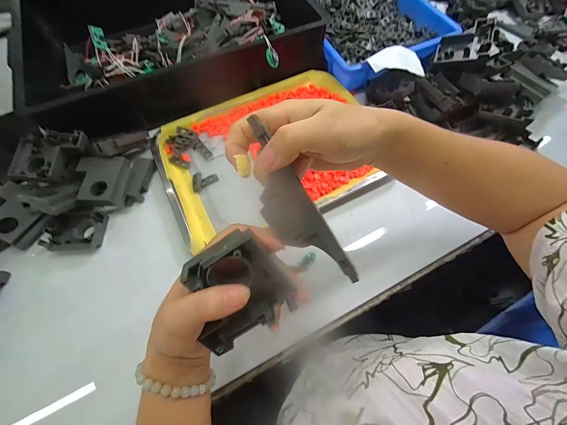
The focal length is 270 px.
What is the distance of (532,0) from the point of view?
584 millimetres

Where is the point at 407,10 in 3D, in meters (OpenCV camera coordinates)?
(0.266, -0.431, 0.581)

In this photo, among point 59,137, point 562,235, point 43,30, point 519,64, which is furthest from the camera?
point 43,30

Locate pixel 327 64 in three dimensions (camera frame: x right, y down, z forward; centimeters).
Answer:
(8.3, -27.7, 51.1)

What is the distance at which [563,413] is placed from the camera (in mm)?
153

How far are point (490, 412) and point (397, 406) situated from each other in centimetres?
5.7

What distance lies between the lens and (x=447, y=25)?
20.13 inches

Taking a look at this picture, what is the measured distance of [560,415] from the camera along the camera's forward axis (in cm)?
15.4

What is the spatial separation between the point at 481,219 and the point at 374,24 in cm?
49.3

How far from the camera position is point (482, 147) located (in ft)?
0.745

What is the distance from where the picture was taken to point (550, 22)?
0.555 metres

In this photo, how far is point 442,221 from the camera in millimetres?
381

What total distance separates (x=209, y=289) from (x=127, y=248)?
12.44 inches

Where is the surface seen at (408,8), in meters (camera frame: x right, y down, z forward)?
(0.265, -0.434, 0.579)

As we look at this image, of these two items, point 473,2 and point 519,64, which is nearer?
point 519,64

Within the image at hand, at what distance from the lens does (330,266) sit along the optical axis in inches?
15.31

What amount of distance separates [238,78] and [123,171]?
0.260m

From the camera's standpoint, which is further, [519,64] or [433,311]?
[433,311]

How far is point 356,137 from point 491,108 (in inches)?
16.41

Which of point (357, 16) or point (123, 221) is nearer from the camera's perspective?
point (123, 221)

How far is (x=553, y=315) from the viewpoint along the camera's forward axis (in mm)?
211

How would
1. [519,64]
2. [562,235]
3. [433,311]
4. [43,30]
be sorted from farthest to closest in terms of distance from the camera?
1. [433,311]
2. [43,30]
3. [519,64]
4. [562,235]

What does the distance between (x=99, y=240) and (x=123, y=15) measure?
0.633 metres
